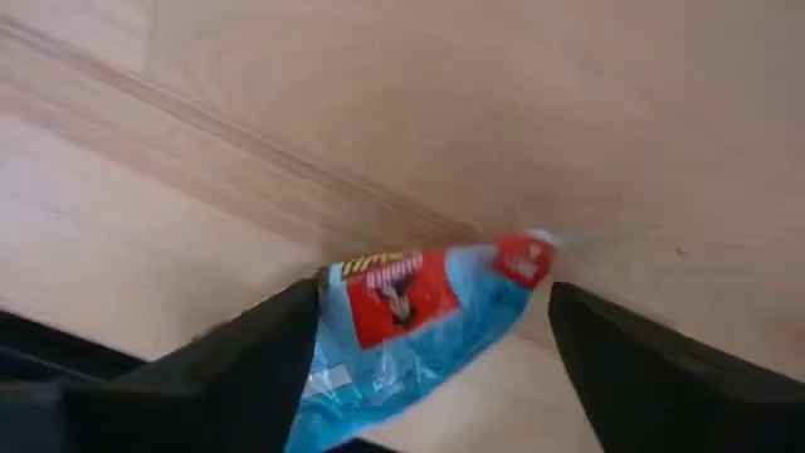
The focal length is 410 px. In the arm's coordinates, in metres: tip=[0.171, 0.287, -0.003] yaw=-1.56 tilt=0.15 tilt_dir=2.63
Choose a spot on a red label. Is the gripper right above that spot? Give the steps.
Red label: pixel (415, 316)
Spot straight below the gripper: (439, 293)
Offset right in the picture ≈ -0.006 m
Offset up in the picture ≈ 0.005 m (measured parallel to the ground, though from here the point appears below the landing spot)
Picture right, in the arm's axes = (cos(yaw), sin(yaw)) = (cos(-1.56), sin(-1.56)) = (0.011, -1.000)
Picture up, in the arm's axes = (-sin(yaw), cos(yaw)) = (1.000, 0.011)
Move = offset right × picture right + offset up × picture up = -0.006 × (0.011, -1.000) + 0.005 × (1.000, 0.011) = (0.005, 0.006) m
New position = tip + move = (0.171, 0.287) + (0.005, 0.006) = (0.176, 0.293) m
Length of the move = √(0.005² + 0.006²) = 0.008 m
Lined up (within 0.02 m)? 0.008 < 0.02, so yes
